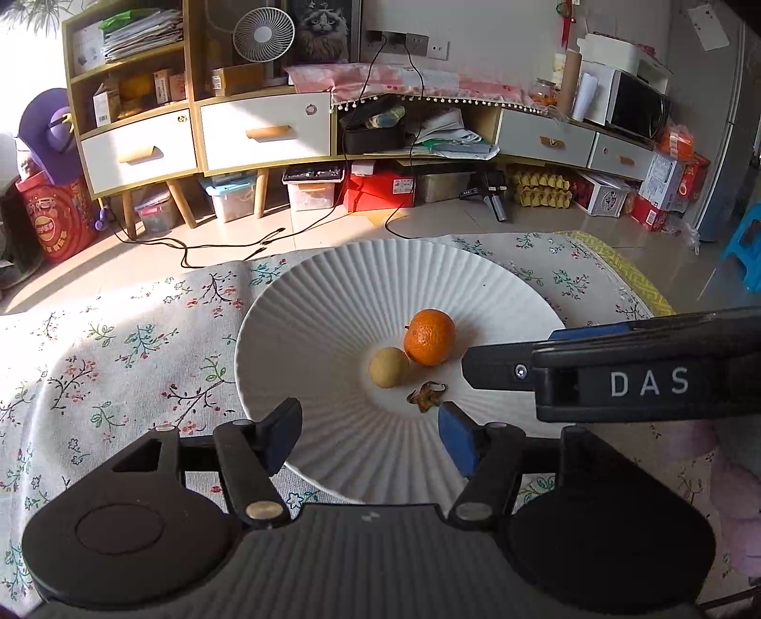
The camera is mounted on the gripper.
the way the floral cloth at x=119, y=362 has to move sideways to be horizontally centred in the shot: right.
From the dried brown peel scrap at x=427, y=394, the spot where the white ribbed plate at x=333, y=295 is lies, in the camera's frame, 6.2cm left, 6.5cm up and 3.4cm forward.
The horizontal direction the orange tangerine must move in the image to reach the floral cloth at x=119, y=362 is left.
